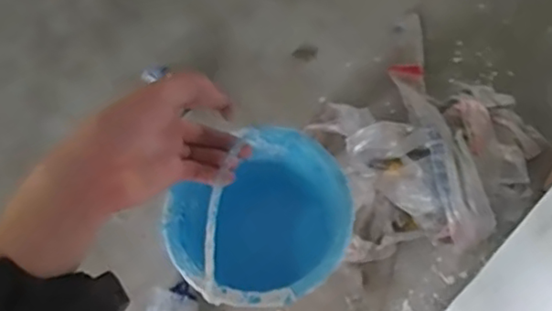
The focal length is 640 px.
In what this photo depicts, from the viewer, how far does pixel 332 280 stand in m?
1.65

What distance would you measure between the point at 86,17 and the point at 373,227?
1156 millimetres

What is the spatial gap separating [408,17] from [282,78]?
1.389ft

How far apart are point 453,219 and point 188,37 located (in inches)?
41.18

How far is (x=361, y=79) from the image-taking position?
193.7 cm

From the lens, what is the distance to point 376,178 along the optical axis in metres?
1.56

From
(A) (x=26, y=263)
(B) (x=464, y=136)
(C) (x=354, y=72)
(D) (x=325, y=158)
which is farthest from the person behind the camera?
(C) (x=354, y=72)

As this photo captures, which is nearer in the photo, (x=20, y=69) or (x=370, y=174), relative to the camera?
(x=370, y=174)

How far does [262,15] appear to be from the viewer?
2074mm

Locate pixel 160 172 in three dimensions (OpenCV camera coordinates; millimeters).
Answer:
(-86, 13, 472)

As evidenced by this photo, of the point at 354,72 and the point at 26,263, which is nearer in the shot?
the point at 26,263

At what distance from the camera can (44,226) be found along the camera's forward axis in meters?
0.42

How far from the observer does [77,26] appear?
6.697ft

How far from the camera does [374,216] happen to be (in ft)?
5.38

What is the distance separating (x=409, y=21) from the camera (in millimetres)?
1909

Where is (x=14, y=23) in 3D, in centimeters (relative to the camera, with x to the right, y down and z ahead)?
(-82.7, -41.7, 201.9)

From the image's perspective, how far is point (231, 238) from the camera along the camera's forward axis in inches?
30.64

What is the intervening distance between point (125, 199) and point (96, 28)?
171.1 centimetres

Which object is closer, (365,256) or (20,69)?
(365,256)

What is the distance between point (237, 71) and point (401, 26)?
0.53 meters

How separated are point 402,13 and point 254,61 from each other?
493 mm

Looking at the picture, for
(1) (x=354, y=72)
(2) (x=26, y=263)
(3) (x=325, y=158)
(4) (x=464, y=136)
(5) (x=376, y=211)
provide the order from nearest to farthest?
(2) (x=26, y=263), (3) (x=325, y=158), (4) (x=464, y=136), (5) (x=376, y=211), (1) (x=354, y=72)

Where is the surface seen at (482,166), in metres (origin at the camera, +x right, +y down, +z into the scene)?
(0.514, 0.029, 1.578)
